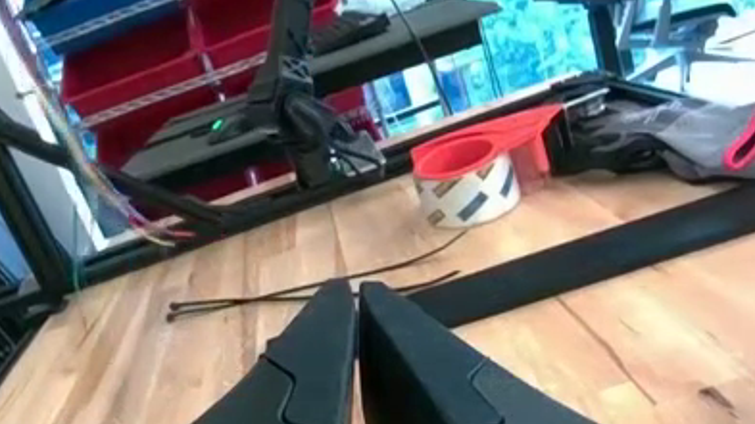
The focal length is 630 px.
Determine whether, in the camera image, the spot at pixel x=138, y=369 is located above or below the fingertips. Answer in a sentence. In the camera image, the spot at pixel x=138, y=369 is below the fingertips.
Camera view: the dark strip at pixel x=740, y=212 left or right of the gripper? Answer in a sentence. In this image, the dark strip at pixel x=740, y=212 sits on the gripper's right.
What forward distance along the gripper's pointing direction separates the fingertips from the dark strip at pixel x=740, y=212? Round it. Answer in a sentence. Looking down the gripper's axis, the fingertips are behind the dark strip at pixel x=740, y=212 by 0.31 metres.
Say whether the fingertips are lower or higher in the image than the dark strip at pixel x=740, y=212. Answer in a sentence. The fingertips are lower in the image.
